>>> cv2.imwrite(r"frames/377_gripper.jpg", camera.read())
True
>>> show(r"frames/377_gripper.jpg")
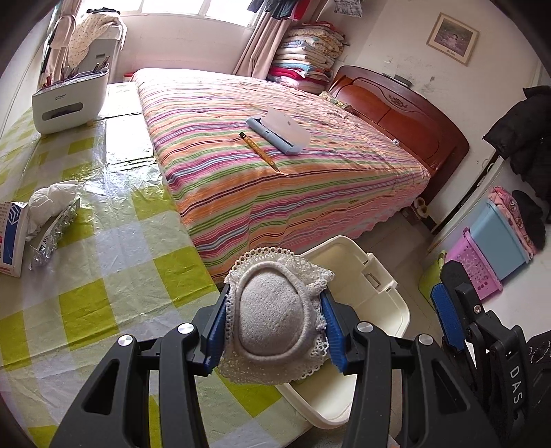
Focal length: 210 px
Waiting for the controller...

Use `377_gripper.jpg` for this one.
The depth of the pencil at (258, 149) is 38.2 centimetres.
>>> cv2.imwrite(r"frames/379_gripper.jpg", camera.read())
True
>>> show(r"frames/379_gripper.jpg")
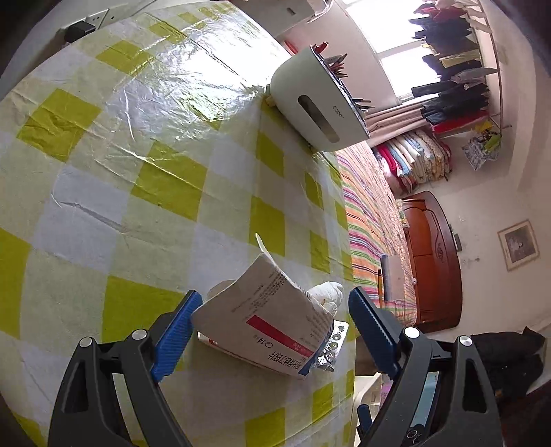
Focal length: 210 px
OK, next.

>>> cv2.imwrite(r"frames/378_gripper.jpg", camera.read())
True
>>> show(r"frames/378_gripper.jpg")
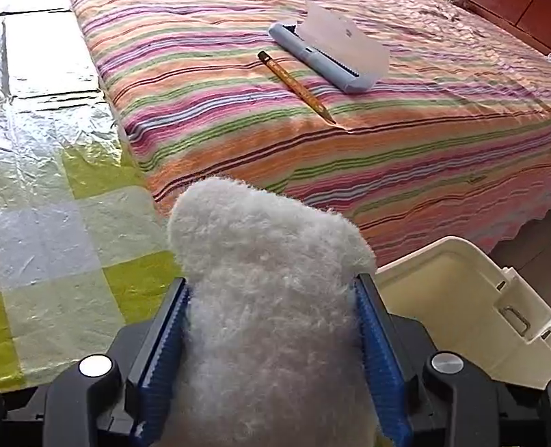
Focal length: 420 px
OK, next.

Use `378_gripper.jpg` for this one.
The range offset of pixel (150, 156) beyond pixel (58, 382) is 25.4 centimetres.
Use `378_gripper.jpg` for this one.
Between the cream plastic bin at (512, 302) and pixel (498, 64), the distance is 91.1 centimetres.
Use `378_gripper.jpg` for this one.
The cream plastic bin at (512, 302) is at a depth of 28.2 centimetres.
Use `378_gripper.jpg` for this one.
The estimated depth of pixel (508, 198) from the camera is 77.5 centimetres.
